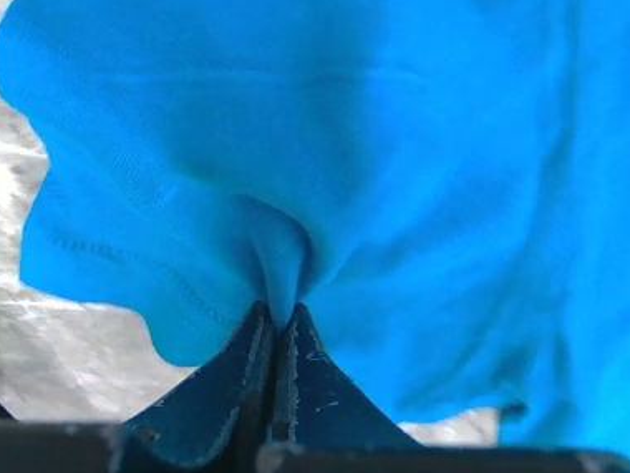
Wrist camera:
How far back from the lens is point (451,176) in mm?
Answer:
About 153 millimetres from the camera.
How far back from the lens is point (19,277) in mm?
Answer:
About 167 millimetres from the camera.
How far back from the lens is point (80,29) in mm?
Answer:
About 127 millimetres from the camera.
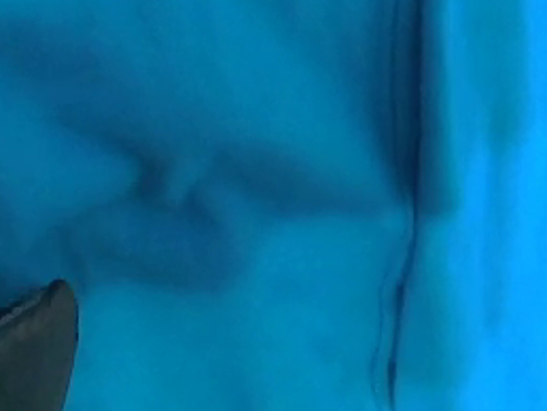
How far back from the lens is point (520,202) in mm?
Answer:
About 197 millimetres from the camera.
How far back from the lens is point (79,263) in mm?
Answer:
About 159 millimetres from the camera.
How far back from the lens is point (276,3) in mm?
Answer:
About 147 millimetres from the camera.
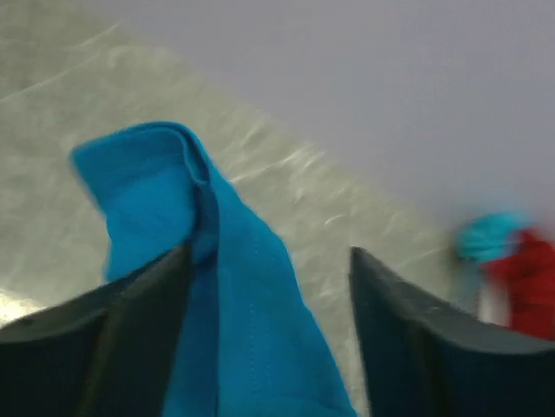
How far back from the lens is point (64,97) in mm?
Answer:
About 481 millimetres from the camera.
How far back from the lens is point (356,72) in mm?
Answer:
About 487 millimetres from the camera.
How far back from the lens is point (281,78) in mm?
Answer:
About 529 millimetres from the camera.
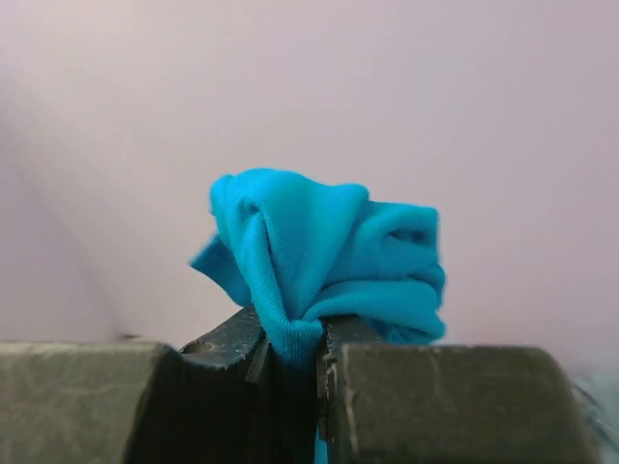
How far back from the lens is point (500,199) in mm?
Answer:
About 460 millimetres from the camera.
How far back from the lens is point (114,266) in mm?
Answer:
About 830 millimetres from the camera.
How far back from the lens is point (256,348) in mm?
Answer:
About 77 millimetres from the camera.
